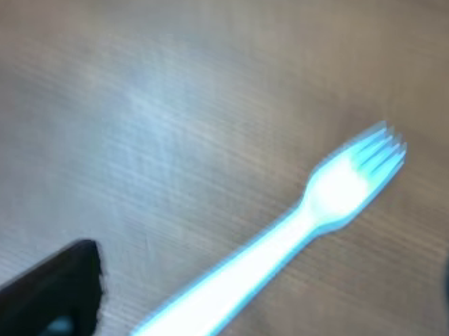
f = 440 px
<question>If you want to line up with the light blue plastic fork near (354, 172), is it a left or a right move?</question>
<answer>right</answer>
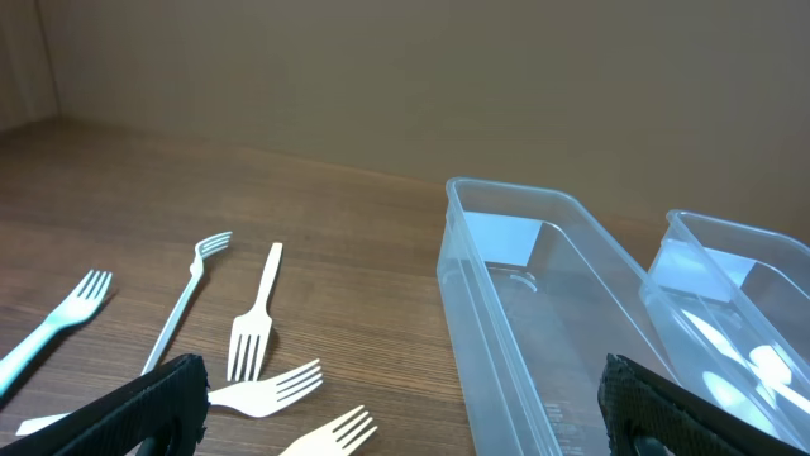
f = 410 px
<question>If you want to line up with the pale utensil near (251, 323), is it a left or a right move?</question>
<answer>left</answer>
